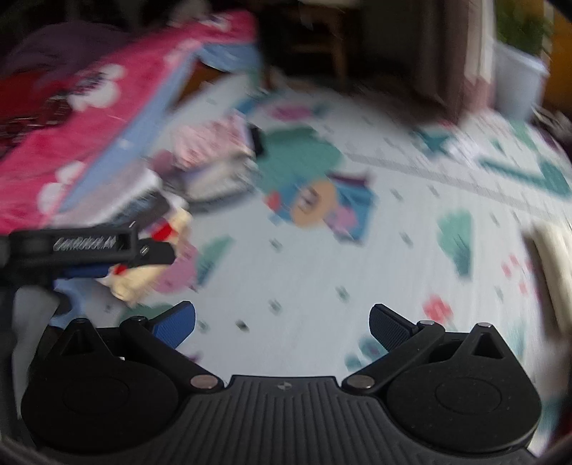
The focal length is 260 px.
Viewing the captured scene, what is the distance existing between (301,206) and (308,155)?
0.735 feet

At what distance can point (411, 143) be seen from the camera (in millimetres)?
763

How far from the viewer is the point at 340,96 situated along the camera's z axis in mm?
1042

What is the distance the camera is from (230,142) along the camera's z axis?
1.781 ft

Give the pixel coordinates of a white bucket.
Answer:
(518, 82)

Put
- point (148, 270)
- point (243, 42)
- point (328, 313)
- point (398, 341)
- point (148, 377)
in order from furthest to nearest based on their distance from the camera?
point (243, 42) → point (148, 270) → point (328, 313) → point (398, 341) → point (148, 377)

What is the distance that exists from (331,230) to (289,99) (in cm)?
79.3

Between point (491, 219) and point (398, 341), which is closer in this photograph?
point (398, 341)

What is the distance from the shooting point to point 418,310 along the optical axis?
17.88 inches

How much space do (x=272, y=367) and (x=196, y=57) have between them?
3.206 feet

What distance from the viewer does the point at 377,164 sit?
724mm

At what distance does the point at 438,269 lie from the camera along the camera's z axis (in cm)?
49.4

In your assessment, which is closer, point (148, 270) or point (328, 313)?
point (328, 313)

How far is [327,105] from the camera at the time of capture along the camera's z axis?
3.281 ft

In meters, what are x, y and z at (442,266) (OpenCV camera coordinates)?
(0.350, 0.057, 0.496)

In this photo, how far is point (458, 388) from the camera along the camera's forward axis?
4.5 cm

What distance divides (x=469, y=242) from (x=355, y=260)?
294mm

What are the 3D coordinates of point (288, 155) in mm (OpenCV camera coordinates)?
(28, -266, 814)
